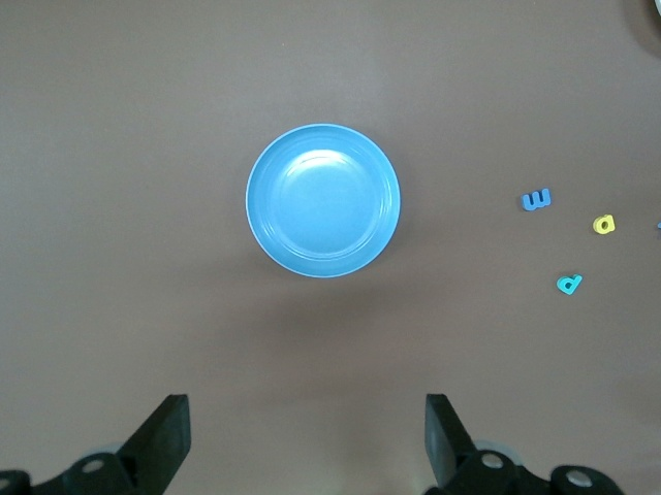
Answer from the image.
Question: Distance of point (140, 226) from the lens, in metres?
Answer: The depth is 0.535 m.

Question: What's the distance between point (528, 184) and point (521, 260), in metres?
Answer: I get 0.107 m.

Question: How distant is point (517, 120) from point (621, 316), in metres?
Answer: roughly 0.333 m

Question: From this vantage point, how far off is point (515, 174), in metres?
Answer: Depth: 0.540 m.

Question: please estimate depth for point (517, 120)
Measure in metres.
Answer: Approximately 0.525 m.

